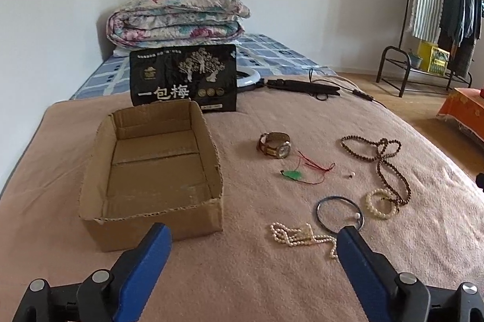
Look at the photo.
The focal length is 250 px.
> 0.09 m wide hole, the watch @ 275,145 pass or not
yes
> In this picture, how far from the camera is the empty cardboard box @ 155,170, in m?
0.365 m
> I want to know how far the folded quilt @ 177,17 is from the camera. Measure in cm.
103.9 cm
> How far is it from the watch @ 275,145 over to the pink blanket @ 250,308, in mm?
291 mm
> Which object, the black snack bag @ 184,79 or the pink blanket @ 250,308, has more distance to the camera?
the black snack bag
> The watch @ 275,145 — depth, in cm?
44.2 cm
